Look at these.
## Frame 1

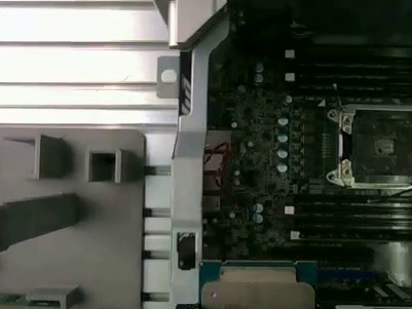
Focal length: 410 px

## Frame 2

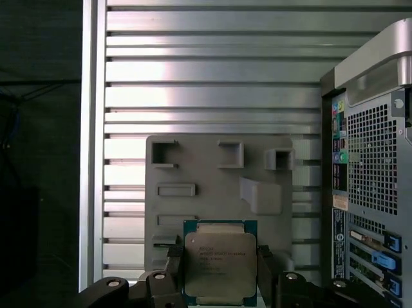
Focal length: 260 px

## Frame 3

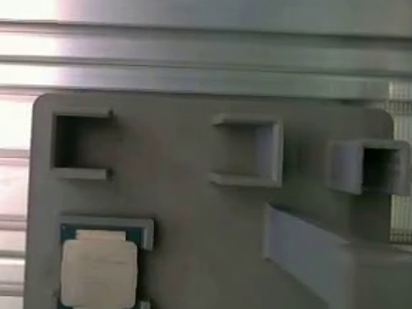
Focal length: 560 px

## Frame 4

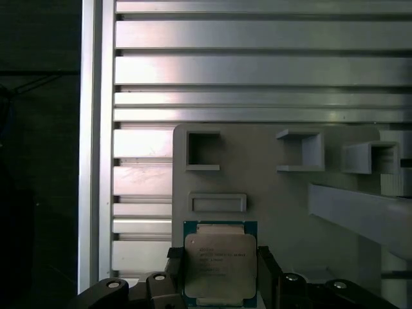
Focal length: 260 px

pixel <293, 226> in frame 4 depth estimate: 10.4 in
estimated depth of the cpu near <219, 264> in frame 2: 5.9 in
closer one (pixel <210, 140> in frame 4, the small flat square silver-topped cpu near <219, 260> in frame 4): the small flat square silver-topped cpu near <219, 260> in frame 4
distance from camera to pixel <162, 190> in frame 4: 10.8 in
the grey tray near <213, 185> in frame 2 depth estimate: 14.9 in
